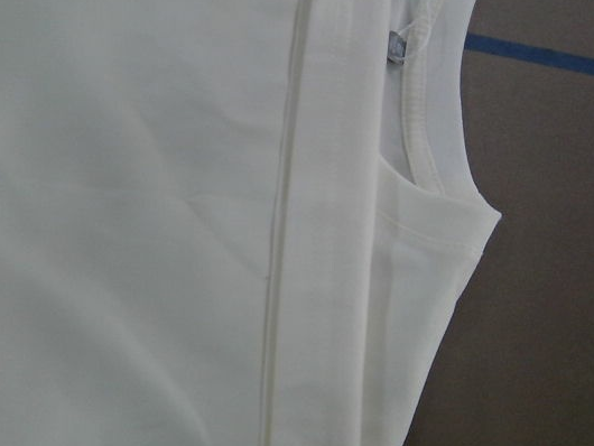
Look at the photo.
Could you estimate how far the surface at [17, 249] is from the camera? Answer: I'd say 8.3 in.
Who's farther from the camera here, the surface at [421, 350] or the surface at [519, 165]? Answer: Farther: the surface at [519, 165]
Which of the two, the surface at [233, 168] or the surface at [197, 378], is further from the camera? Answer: The surface at [233, 168] is further away.
